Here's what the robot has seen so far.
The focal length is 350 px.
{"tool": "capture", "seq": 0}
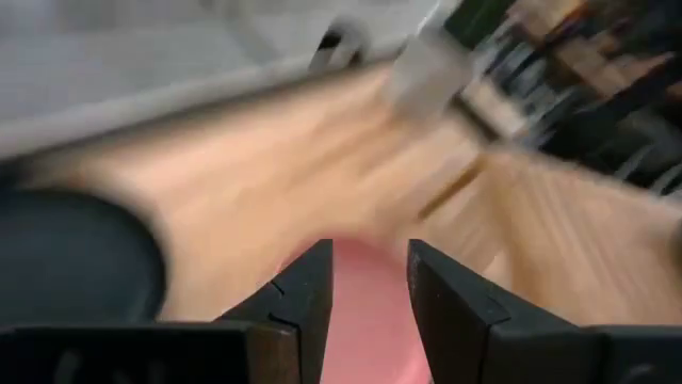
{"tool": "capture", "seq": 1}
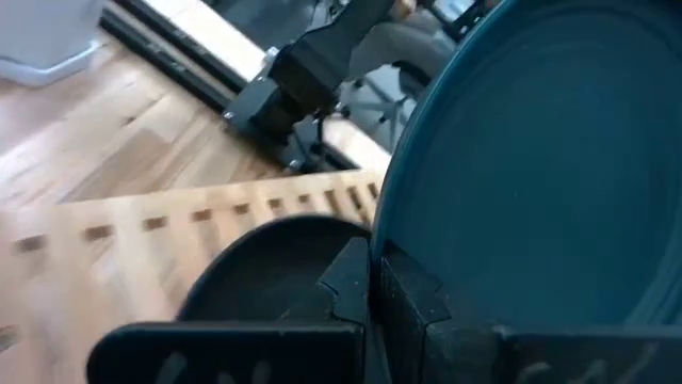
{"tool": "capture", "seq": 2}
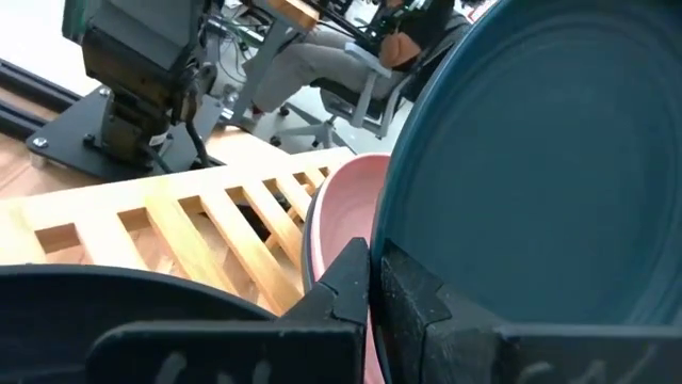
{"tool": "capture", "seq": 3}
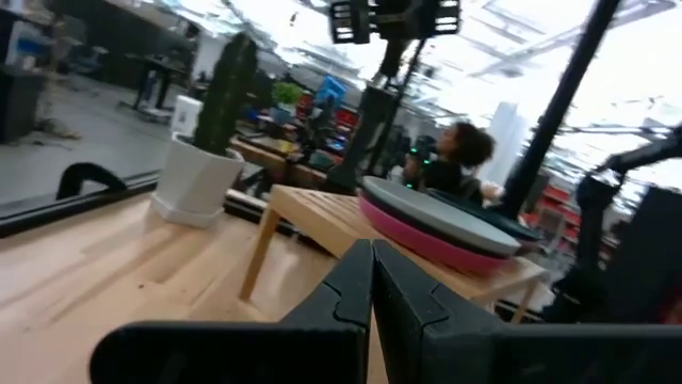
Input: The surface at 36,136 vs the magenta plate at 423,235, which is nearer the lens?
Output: magenta plate at 423,235
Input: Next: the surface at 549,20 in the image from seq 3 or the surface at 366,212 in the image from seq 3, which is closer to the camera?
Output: surface at 366,212 in the image from seq 3
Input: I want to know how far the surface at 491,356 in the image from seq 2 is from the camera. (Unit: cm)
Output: 4.1
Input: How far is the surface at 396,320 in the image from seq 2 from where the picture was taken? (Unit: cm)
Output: 7.7
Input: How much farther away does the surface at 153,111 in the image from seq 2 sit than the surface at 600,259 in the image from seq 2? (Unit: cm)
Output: 15.5
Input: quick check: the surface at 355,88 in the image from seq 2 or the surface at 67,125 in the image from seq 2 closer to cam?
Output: surface at 67,125 in the image from seq 2
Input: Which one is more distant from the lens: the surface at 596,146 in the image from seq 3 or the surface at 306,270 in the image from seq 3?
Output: surface at 596,146 in the image from seq 3
